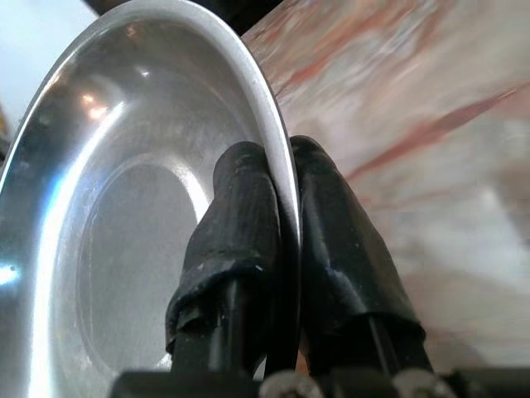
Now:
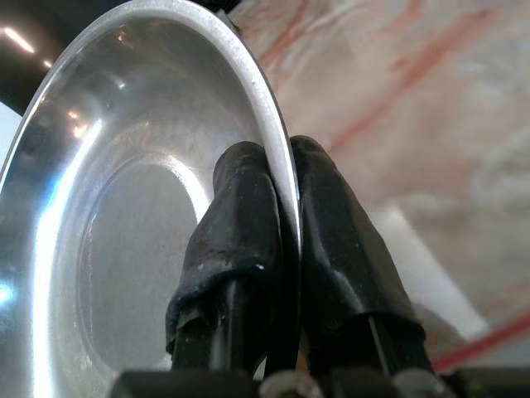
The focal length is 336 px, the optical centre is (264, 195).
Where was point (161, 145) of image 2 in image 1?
moved
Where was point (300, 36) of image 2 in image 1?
out of view
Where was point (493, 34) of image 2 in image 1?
out of view
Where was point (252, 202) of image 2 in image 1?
on the gripper
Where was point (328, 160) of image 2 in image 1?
on the gripper
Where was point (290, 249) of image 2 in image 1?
on the gripper
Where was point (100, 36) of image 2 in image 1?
moved
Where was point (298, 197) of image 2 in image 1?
moved
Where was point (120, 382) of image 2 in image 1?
on the gripper
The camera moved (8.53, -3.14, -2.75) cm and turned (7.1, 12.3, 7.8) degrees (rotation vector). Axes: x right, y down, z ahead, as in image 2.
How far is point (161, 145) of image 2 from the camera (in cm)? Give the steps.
Match in image 1: it moved, so can't triangulate
Depth by eye ≈ 14.8 cm
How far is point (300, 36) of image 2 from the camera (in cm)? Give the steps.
Match in image 1: out of view, so can't triangulate
Depth by eye ≈ 39.3 cm
